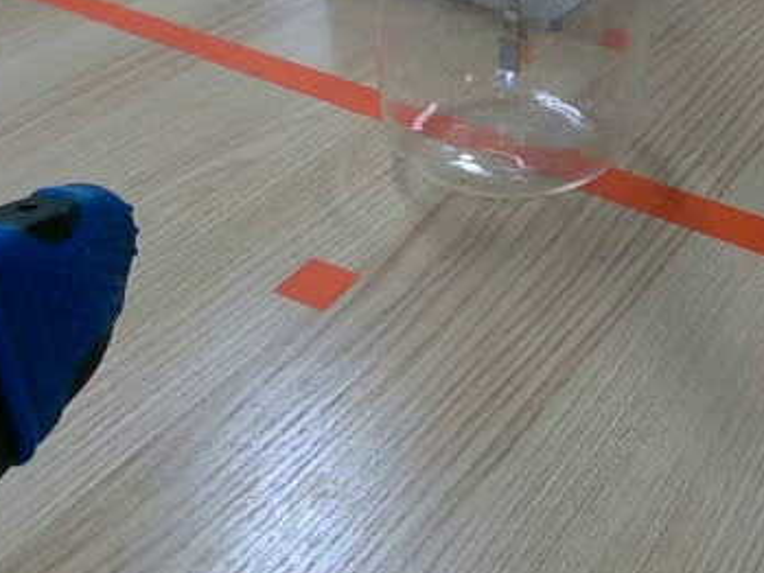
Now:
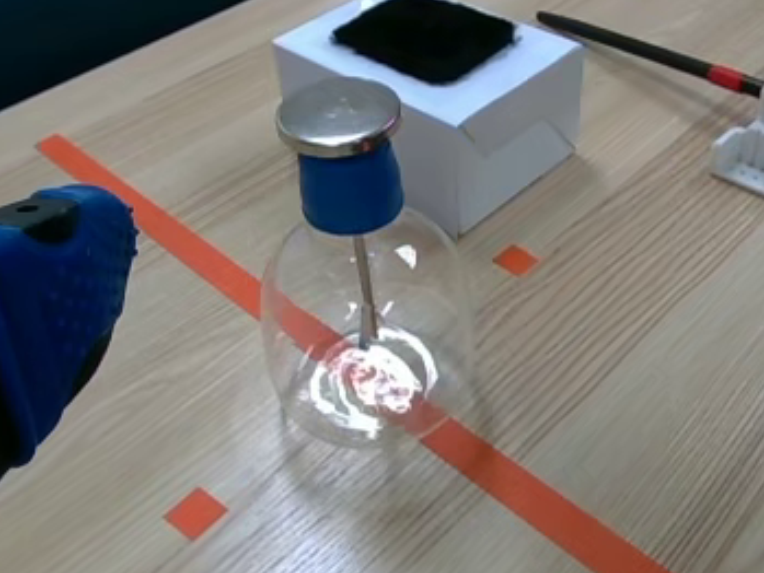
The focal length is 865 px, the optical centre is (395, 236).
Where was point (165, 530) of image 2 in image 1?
[281, 303]
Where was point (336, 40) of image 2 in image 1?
out of view
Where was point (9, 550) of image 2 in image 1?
hidden
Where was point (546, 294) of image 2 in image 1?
[675, 60]
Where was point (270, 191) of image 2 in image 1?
[311, 3]
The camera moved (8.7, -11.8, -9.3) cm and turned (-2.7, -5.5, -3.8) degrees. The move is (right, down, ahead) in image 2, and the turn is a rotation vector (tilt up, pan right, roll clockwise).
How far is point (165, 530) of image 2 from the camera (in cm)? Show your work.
Same point in image 1: (281, 303)
Lens distortion: small
Corrected for the turn = (281, 303) rotated by (2.7, 5.5, 3.8) degrees = (362, 257)
Shift in y = 257 - 530 = -273 px
Pixels from centre = 257 - 236 = 21 px
Depth = (focal length · move down - pixels from centre · move ahead) / shift = (865 · (-11.8) - 21 · (-9.3)) / (-273) = (-10207 - (-195.3)) / (-273) = -10011.7 / (-273) = 36.7 cm
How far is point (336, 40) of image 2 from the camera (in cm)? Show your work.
Same point in image 1: out of view, so can't triangulate
Estimated depth ≈ 52.7 cm
